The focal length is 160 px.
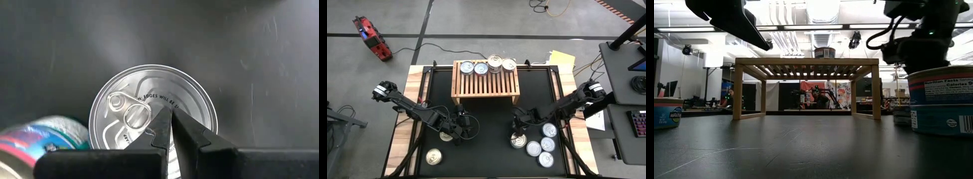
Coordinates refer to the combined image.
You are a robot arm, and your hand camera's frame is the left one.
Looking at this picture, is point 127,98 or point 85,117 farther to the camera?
point 85,117

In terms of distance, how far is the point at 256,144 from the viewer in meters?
0.134

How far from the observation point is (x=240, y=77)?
130 millimetres

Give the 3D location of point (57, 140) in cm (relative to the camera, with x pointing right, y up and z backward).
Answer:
(-6.9, -3.6, -10.9)

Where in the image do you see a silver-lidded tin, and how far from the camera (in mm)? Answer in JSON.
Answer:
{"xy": [149, 107], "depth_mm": 115}

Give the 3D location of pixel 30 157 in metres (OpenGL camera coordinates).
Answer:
(-0.072, -0.039, -0.090)

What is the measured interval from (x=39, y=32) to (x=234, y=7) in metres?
0.162

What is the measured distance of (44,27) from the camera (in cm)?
13.7

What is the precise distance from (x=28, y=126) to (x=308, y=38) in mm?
218

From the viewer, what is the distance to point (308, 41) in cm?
12.5

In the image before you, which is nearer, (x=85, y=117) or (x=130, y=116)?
(x=130, y=116)

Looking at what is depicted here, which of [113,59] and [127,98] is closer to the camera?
[127,98]

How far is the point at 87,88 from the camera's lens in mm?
139

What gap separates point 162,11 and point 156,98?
0.071 m

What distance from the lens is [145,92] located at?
0.379 ft

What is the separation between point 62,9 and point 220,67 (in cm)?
14.0

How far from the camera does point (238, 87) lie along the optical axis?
131mm

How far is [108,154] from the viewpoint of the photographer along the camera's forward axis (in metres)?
0.035
